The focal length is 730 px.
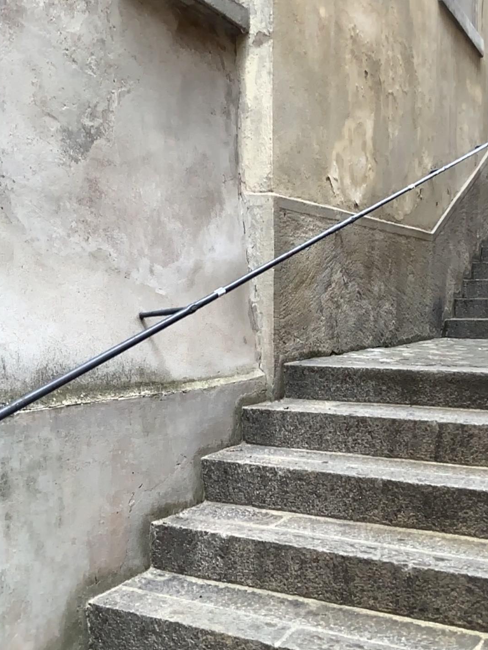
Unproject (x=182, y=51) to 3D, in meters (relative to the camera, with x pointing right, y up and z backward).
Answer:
(-0.25, 1.12, -3.00)

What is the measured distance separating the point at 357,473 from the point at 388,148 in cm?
262

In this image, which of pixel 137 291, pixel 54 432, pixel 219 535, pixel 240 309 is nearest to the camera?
pixel 54 432

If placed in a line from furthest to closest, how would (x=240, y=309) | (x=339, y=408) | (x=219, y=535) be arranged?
1. (x=240, y=309)
2. (x=339, y=408)
3. (x=219, y=535)

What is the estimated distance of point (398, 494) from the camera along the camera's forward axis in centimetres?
243

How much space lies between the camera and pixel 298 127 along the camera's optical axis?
3507 mm

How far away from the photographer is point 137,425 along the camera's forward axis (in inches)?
98.0

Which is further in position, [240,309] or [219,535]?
[240,309]

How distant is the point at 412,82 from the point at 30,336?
3653 mm

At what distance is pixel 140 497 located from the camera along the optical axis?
249 cm

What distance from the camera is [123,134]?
2.67m

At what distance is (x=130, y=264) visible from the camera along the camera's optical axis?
8.61ft

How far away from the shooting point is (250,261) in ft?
10.7

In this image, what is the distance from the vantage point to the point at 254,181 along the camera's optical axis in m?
3.28

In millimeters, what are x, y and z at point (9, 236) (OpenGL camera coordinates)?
(-694, 261, -2199)

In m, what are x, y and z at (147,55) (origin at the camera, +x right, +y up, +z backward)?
(-0.37, 1.04, -2.82)

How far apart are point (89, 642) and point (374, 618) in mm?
869

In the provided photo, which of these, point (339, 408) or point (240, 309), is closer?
point (339, 408)

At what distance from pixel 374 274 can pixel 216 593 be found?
94.7 inches

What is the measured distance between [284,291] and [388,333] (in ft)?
4.17

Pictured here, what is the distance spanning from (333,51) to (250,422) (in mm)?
2064

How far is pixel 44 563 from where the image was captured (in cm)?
212

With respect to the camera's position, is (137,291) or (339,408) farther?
(339,408)
